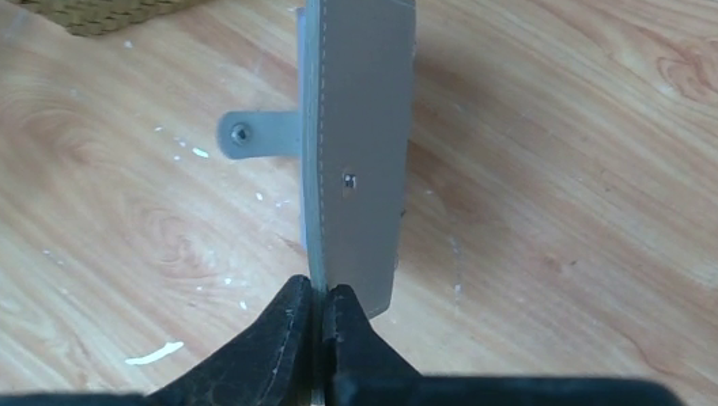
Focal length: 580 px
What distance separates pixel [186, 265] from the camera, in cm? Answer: 29.4 centimetres
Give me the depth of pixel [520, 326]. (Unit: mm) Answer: 264 millimetres
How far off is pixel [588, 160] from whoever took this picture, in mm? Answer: 259 millimetres
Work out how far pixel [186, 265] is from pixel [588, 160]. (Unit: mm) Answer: 198 millimetres
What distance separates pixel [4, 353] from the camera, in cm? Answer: 31.3 centimetres
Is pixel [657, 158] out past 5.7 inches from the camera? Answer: yep
